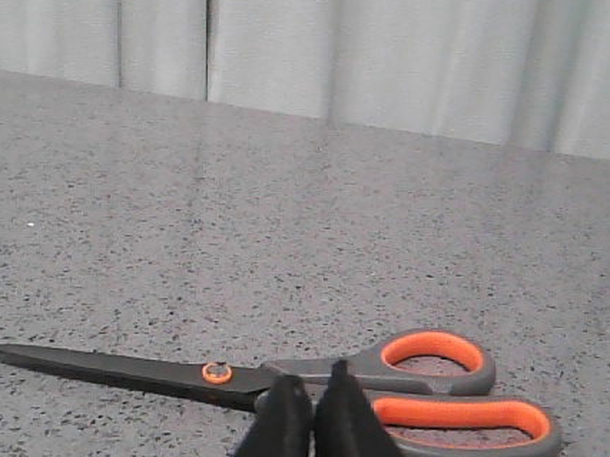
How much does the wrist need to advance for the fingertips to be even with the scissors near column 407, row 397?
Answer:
~11.7 cm
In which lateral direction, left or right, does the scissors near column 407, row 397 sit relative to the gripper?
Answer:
right
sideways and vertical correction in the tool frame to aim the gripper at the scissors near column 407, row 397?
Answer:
right 3.4 cm / down 7.4 cm
